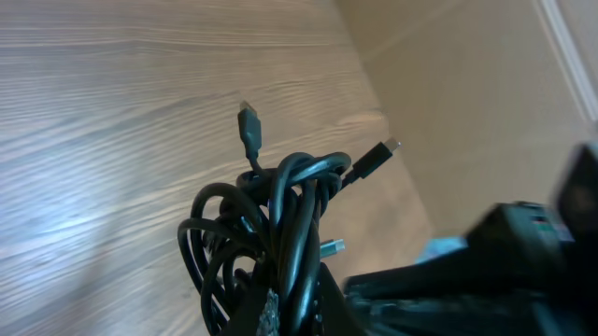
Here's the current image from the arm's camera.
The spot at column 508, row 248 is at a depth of 13.6cm.
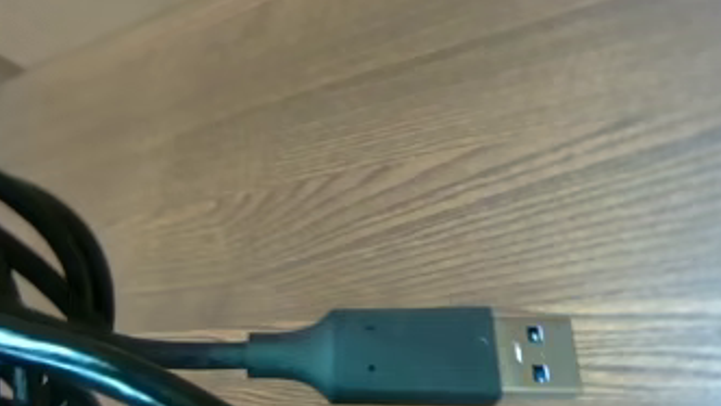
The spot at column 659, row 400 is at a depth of 39.0cm.
